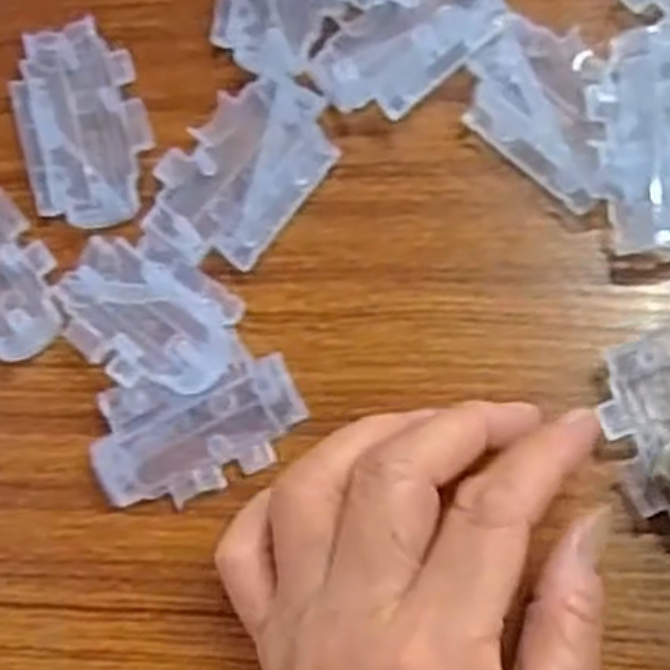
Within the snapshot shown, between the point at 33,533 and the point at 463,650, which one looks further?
the point at 33,533

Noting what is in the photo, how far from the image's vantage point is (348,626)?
11.41 inches

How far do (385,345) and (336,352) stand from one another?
16 mm

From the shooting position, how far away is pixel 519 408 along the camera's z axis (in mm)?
321

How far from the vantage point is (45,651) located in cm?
35.9

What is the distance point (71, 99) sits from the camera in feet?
1.32

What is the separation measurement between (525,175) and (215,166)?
10.3 cm

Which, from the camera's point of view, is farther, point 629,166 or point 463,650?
point 629,166

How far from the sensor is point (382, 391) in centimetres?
36.3

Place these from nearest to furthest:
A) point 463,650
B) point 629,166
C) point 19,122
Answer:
point 463,650, point 629,166, point 19,122

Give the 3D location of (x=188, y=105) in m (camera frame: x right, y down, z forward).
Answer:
(-0.050, -0.077, 0.400)

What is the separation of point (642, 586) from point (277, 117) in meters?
0.19

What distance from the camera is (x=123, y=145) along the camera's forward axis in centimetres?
39.5

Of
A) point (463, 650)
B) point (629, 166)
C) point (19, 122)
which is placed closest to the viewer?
point (463, 650)

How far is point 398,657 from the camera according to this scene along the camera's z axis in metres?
0.27

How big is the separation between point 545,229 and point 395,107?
63 millimetres

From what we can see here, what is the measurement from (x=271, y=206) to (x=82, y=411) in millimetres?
94

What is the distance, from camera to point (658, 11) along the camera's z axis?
0.37 m

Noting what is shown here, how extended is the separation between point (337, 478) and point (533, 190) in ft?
0.41

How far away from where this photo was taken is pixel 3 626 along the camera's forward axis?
0.36m

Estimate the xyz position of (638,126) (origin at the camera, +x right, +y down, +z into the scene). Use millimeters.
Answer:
(92, -62, 352)

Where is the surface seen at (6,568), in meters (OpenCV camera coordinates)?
(-0.110, 0.078, 0.369)
